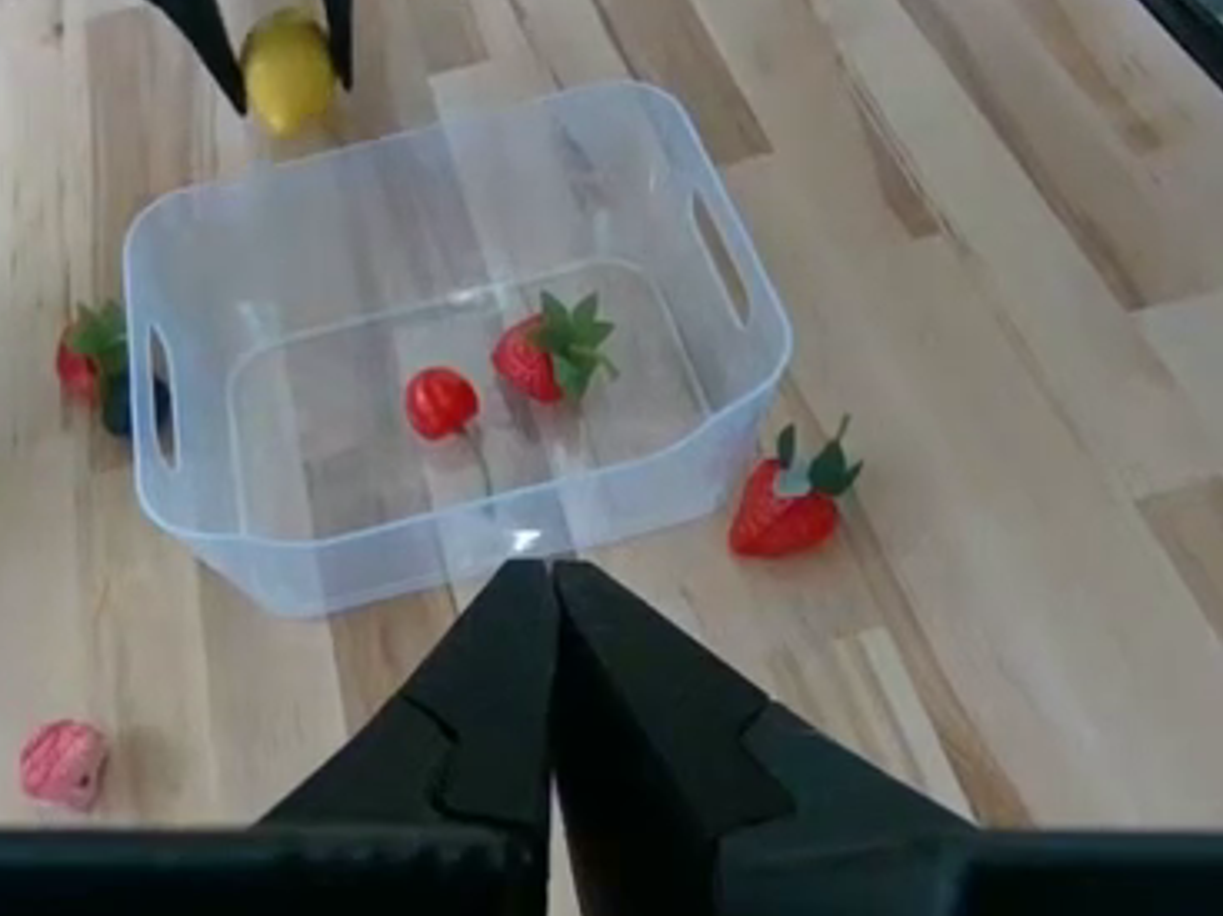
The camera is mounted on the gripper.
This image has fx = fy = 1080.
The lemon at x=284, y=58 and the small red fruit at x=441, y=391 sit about 17.2 centimeters from each other.
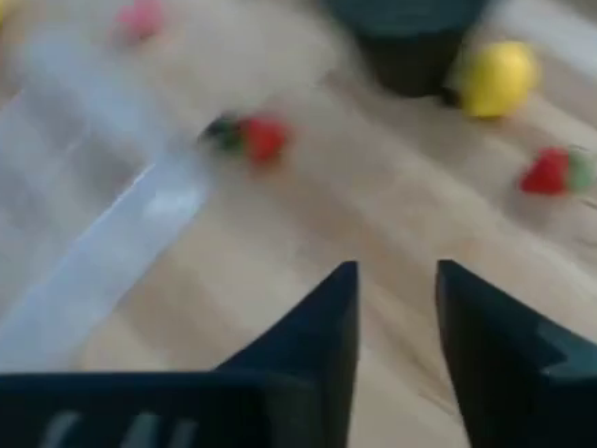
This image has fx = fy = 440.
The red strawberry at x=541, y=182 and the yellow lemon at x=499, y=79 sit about 7.2 centimeters from each other.
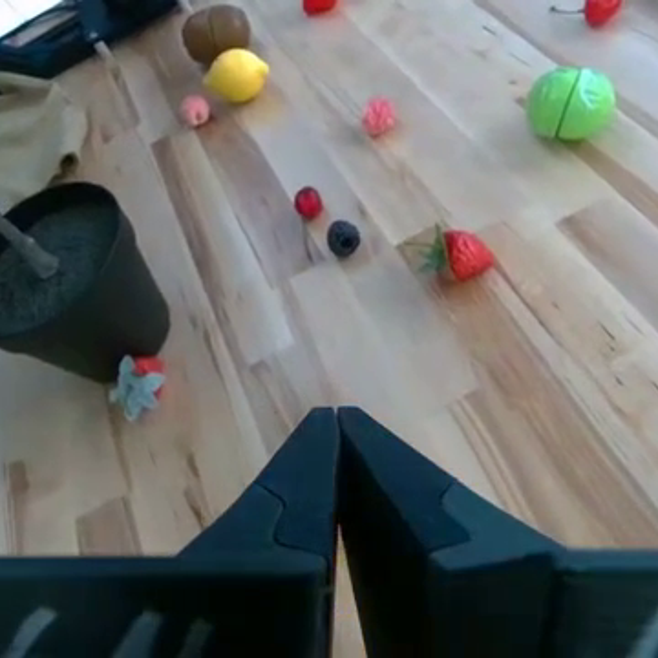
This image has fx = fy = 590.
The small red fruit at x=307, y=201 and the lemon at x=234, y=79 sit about 15.8 centimeters from each other.
